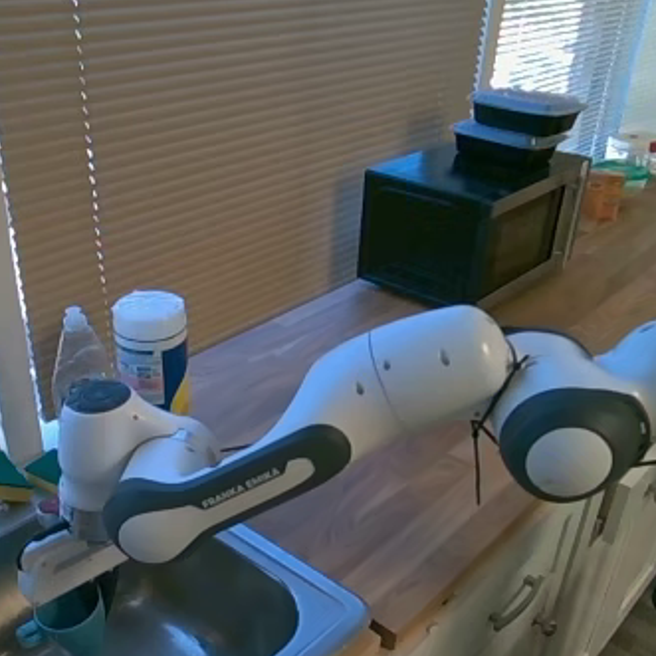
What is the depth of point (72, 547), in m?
0.91
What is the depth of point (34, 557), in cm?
88.9
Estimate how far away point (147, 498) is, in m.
0.76
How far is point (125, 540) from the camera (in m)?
0.78
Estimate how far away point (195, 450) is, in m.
0.84
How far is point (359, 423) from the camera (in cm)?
73.8
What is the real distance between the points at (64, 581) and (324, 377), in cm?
40.7
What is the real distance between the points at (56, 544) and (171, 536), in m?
0.19
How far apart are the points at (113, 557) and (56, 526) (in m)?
0.10
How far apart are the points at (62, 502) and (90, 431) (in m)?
0.12
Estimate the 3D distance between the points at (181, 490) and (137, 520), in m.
0.05
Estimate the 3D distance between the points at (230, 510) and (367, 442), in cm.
14.4
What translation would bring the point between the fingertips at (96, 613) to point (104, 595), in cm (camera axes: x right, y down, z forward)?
1.4, -3.0, -2.6
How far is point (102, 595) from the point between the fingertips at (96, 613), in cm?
4.4
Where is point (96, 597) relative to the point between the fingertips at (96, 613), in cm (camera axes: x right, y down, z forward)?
0.5, -3.0, -3.5
